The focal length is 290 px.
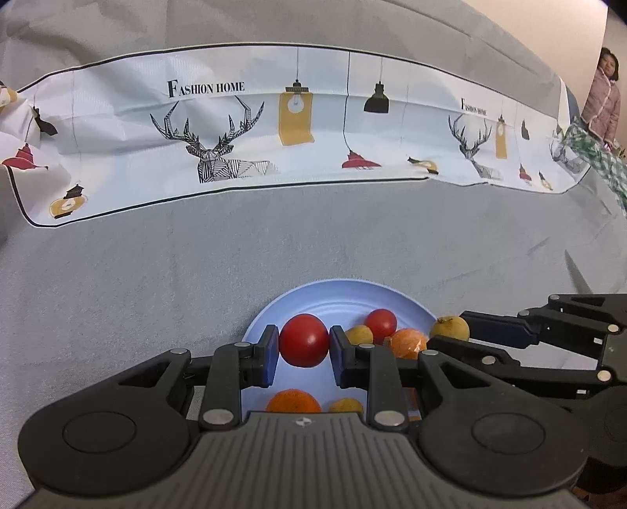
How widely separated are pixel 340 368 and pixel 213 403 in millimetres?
53

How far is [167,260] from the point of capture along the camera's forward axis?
0.28 meters

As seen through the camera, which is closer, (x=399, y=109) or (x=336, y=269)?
(x=336, y=269)

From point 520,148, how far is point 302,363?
0.98m

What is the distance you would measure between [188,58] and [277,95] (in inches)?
6.67

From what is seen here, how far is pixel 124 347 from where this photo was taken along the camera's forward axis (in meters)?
0.21

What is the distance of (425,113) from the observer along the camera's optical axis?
54.4 centimetres

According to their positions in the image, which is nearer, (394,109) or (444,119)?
(394,109)

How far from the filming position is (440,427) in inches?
2.08

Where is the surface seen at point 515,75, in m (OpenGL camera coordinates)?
(0.639, 0.564, -0.567)

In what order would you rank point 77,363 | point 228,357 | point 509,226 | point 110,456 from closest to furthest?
point 110,456 < point 228,357 < point 77,363 < point 509,226

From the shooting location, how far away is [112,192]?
1.141 ft

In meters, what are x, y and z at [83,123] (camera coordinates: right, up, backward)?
(-0.343, 0.213, -0.312)

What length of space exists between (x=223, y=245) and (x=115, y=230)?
14.3 centimetres

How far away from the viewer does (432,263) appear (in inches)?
13.80

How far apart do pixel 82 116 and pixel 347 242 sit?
17.48 inches

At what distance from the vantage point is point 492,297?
32.4 cm

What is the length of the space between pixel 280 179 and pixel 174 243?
188mm

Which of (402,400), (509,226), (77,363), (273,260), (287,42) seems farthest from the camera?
(509,226)

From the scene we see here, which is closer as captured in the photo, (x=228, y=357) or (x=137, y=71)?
(x=228, y=357)

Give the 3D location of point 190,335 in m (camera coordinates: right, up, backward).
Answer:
(-0.101, -0.065, -0.235)

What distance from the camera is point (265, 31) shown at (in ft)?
1.19

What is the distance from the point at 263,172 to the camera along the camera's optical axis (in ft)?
1.39
